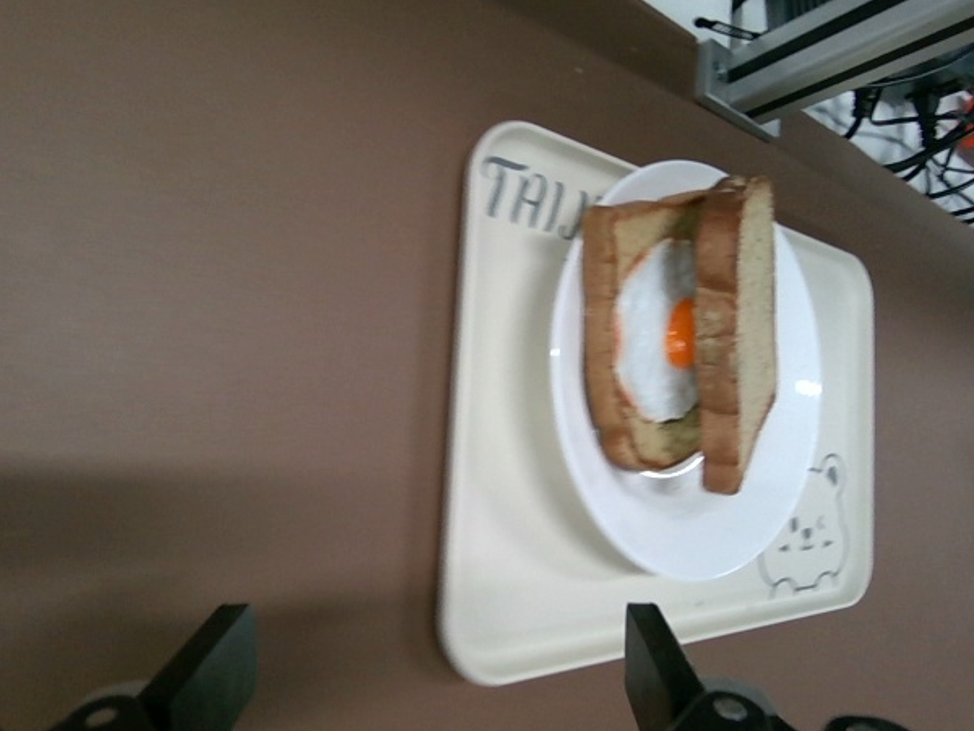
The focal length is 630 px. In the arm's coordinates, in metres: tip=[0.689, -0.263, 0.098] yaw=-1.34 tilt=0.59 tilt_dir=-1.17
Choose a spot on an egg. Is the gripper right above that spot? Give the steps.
Egg: pixel (664, 332)
Where the gripper would land: (312, 539)
Error right in the picture ≈ 0.157 m
Error up in the picture ≈ 0.083 m
Picture right, in the arm's axes = (cos(yaw), sin(yaw)) = (cos(-1.34), sin(-1.34)) = (0.229, -0.973)
Picture up, in the arm's axes = (-sin(yaw), cos(yaw)) = (0.973, 0.229)
Move = error right × picture right + error up × picture up = 0.157 × (0.229, -0.973) + 0.083 × (0.973, 0.229) = (0.117, -0.134) m
Target = tip + move = (0.689, -0.263) + (0.117, -0.134) = (0.806, -0.397) m
Distance to move = √(0.117² + (-0.134)²) = 0.178 m
Lined up (within 0.02 m)? 0.178 ≥ 0.02, so no
